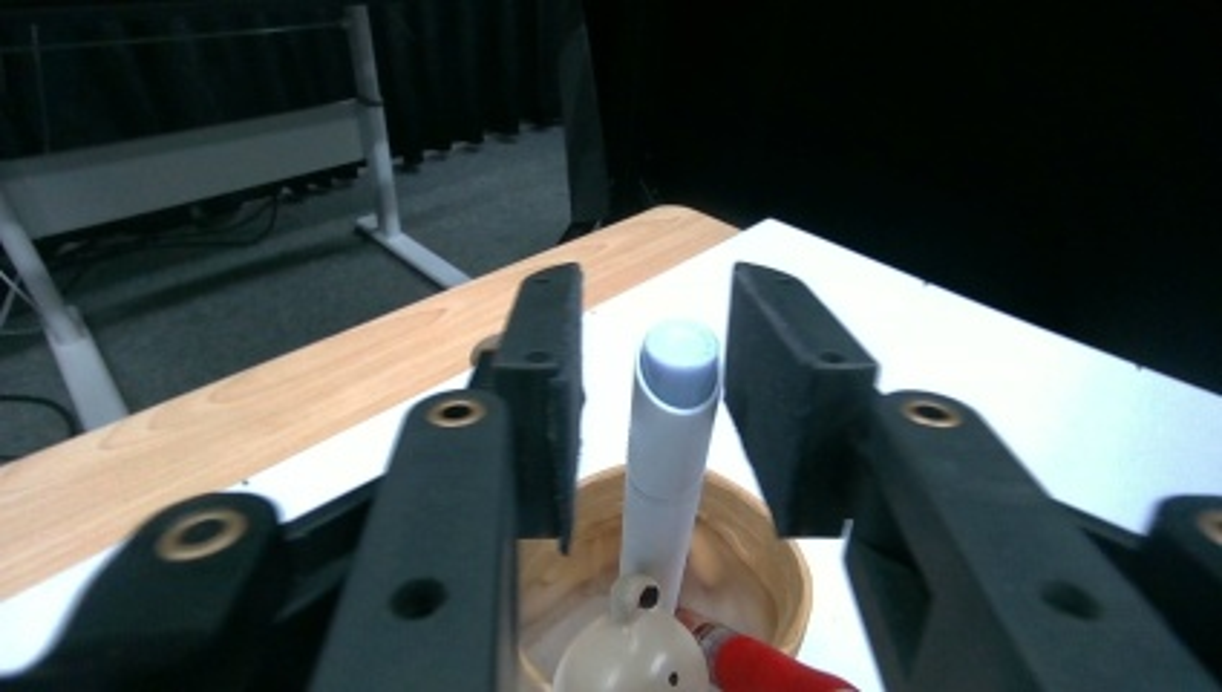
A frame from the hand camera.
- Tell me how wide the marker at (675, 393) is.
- 1.1 centimeters
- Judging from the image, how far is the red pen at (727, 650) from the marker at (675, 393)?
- 6.2 centimeters
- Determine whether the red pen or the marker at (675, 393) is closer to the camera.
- the marker
